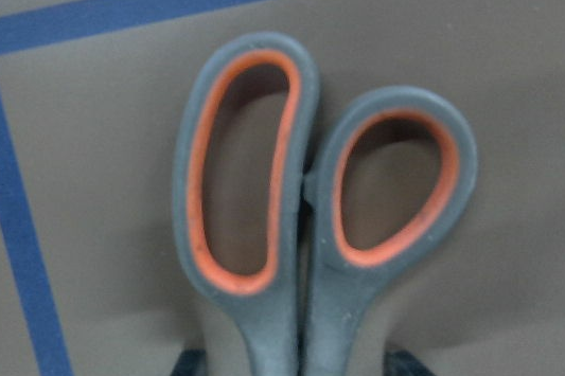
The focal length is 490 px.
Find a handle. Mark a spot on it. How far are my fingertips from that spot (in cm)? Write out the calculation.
Where the fingertips would meet: at (295, 372), depth ≈ 16.0 cm
Handle: at (260, 300), depth ≈ 13.3 cm
Ahead = object depth - fingertip depth = 13.3 - 16.0 = -2.7 cm
Right of the fingertips ≈ -1.2 cm
Down from the fingertips ≈ -2.9 cm
Straight-line distance = sqrt(ahead^2 + right^2 + down^2) = sqrt((-2.7)^2 + (-1.2)^2 + (-2.9)^2) = 4.1 cm
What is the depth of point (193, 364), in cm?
14.2
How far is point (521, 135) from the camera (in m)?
0.136
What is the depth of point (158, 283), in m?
0.144
